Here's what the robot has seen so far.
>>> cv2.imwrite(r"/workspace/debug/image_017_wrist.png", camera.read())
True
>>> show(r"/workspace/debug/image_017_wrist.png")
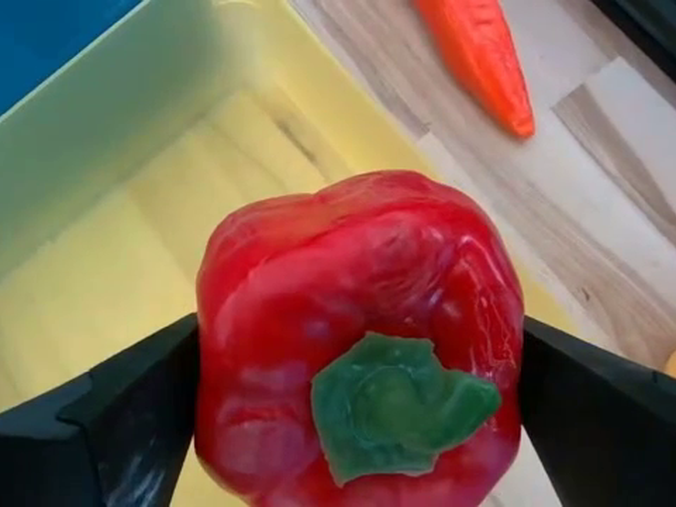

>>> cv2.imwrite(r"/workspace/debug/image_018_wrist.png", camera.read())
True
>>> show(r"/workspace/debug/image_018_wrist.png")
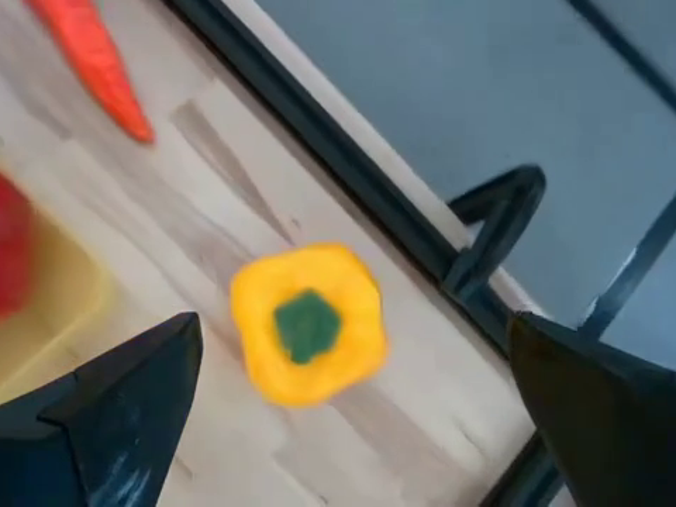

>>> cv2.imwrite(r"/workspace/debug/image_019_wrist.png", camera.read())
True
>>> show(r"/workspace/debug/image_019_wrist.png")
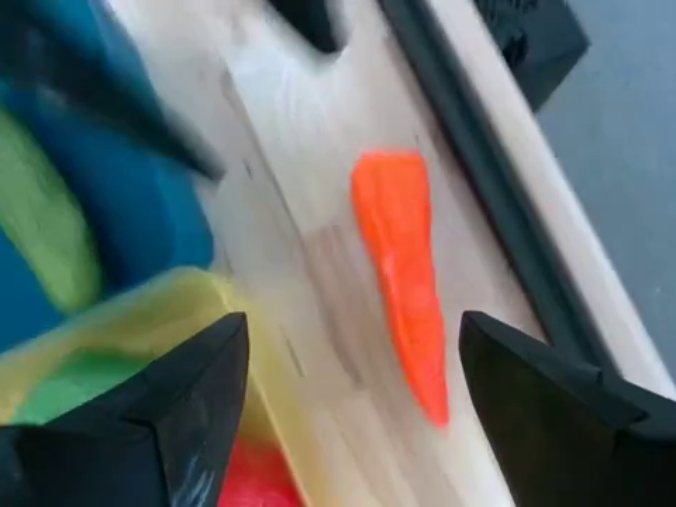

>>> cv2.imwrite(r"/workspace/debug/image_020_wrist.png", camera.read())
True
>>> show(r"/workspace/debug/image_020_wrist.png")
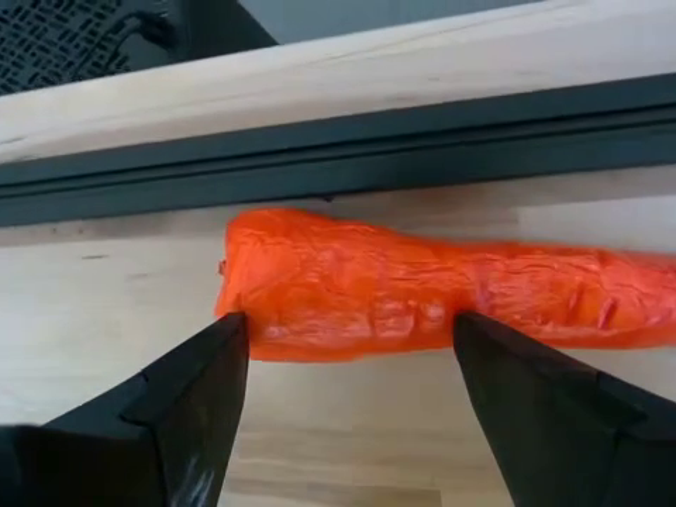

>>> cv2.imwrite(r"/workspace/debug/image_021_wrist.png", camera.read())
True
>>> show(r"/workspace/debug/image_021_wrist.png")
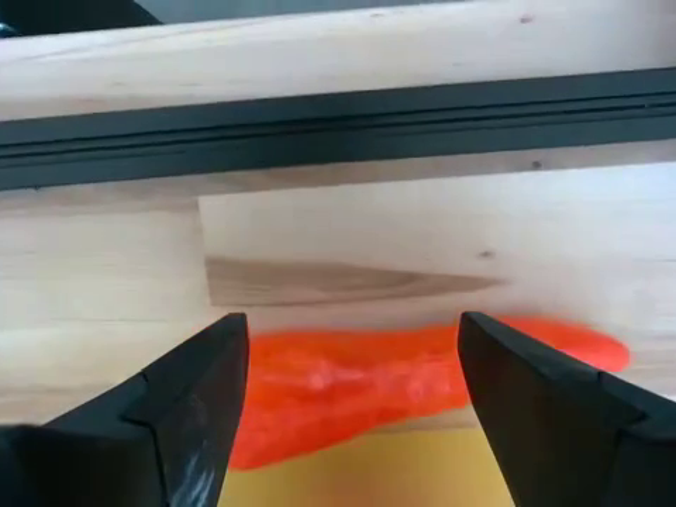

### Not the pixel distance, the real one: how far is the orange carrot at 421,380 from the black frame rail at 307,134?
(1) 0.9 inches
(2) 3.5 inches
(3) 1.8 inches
(2) 3.5 inches

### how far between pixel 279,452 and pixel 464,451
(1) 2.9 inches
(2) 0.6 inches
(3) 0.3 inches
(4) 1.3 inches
(1) 2.9 inches

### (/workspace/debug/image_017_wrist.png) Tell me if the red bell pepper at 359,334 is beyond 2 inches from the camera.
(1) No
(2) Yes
(2) Yes

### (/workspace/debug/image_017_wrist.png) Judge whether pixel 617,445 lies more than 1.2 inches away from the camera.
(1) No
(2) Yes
(2) Yes

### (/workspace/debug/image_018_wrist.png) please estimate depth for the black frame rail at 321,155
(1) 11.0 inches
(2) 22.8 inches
(1) 11.0 inches

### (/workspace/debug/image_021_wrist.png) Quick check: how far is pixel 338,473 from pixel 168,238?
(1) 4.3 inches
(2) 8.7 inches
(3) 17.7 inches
(1) 4.3 inches

